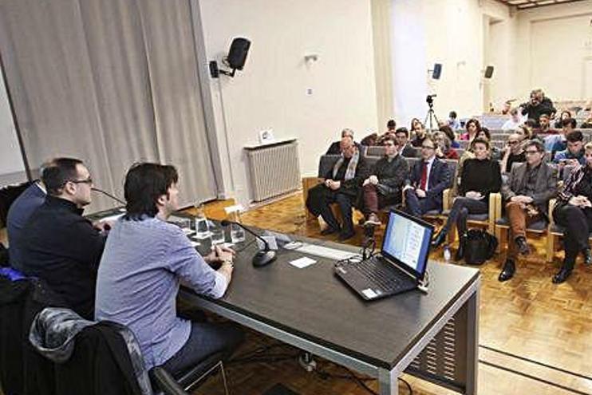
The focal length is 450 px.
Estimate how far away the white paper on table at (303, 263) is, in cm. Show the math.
Edges: (289, 263), (316, 261)
Real span across the line of sight ~ 13.5 cm
Apparent span = sqrt((316 - 289)**2 + (263 - 261)**2) = 27 px
Distance from the camera = focal length * real span / apparent span = 450 * 13.5 / 27 = 225.0 cm
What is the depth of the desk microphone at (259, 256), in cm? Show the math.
Edges: (225, 219), (261, 267)
Real span across the line of sight ~ 29.5 cm
Apparent span = sqrt((261 - 225)**2 + (267 - 219)**2) = 60 px
Distance from the camera = focal length * real span / apparent span = 450 * 29.5 / 60 = 221.2 cm
